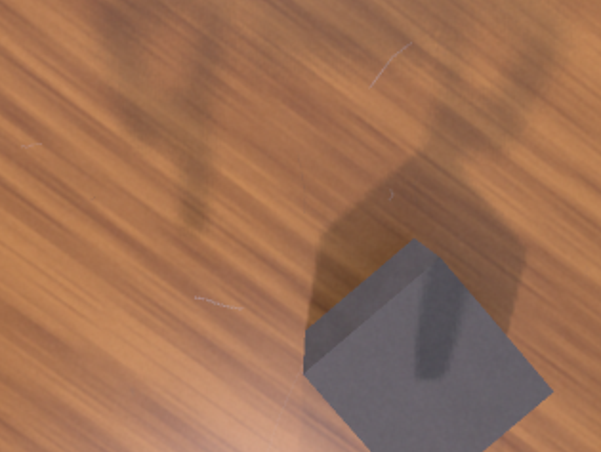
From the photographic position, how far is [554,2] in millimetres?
215

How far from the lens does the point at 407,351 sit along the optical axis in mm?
179

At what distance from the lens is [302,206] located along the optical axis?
0.22 m

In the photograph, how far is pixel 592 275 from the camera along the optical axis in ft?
0.73

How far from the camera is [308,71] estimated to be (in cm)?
21.9

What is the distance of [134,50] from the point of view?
0.720ft

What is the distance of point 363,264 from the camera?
22.4cm

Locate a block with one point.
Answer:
[420,369]
